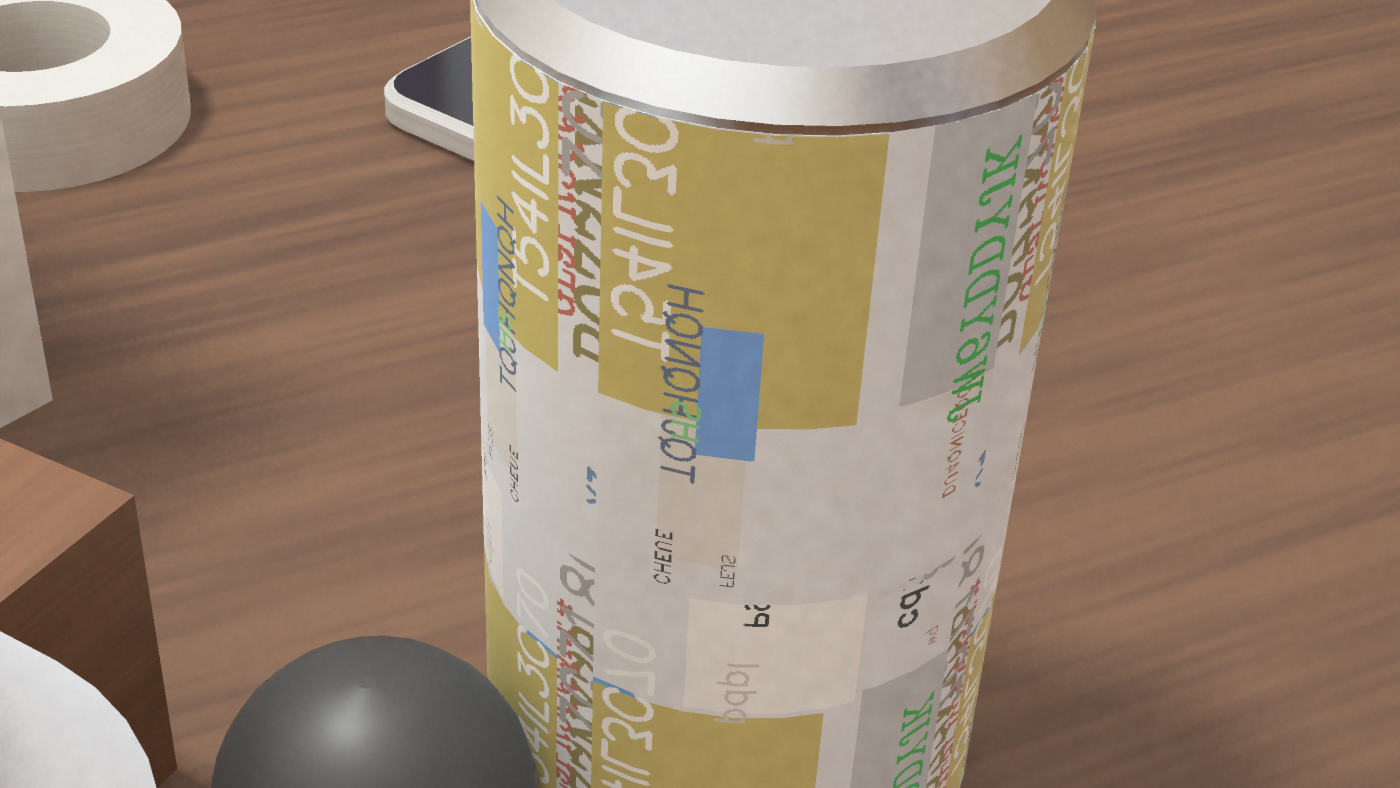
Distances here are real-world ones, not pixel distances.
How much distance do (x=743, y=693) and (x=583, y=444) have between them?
0.036 meters

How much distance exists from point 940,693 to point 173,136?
0.770 ft

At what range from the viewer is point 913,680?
0.781 ft

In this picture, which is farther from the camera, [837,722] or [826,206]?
[837,722]

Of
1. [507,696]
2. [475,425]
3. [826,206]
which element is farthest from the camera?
[475,425]

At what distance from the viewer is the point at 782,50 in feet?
0.623

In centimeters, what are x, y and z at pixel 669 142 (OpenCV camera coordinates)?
(-0.3, -2.4, 19.0)

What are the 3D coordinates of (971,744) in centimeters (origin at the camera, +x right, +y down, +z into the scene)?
(3.9, 5.0, 28.6)

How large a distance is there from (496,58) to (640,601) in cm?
6.3

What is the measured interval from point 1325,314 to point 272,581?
0.203 meters

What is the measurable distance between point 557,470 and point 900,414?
0.039 meters

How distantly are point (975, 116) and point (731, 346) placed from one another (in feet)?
0.109

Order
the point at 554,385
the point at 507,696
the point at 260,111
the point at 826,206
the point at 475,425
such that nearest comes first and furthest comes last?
the point at 826,206 < the point at 554,385 < the point at 507,696 < the point at 475,425 < the point at 260,111

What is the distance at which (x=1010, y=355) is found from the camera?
21.8cm

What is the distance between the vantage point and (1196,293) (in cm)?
38.5

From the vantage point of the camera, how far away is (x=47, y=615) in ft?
0.785

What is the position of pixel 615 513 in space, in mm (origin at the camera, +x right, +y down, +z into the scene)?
(-9, 13, 220)

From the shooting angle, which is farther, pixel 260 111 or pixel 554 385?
pixel 260 111

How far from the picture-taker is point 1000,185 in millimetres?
199

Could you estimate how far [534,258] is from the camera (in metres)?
0.209

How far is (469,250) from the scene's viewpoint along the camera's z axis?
0.385 metres

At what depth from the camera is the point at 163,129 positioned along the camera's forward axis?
408mm
